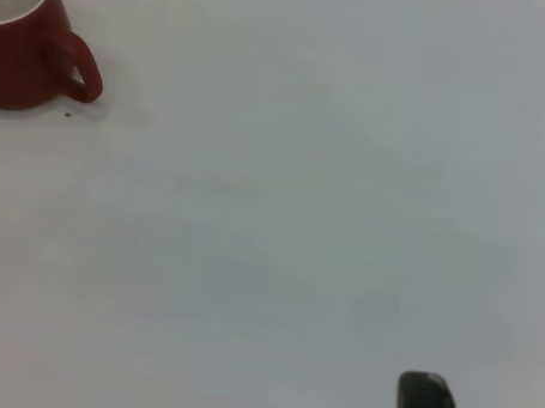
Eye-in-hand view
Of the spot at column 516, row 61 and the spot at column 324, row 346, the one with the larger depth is the spot at column 516, row 61.
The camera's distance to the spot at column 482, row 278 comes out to 520 millimetres.
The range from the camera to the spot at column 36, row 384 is 462 millimetres.
